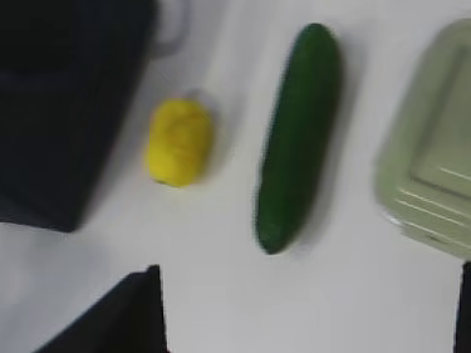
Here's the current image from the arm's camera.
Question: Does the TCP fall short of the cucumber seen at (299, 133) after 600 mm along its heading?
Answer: nope

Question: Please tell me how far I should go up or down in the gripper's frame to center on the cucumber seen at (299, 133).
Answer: 71 mm down

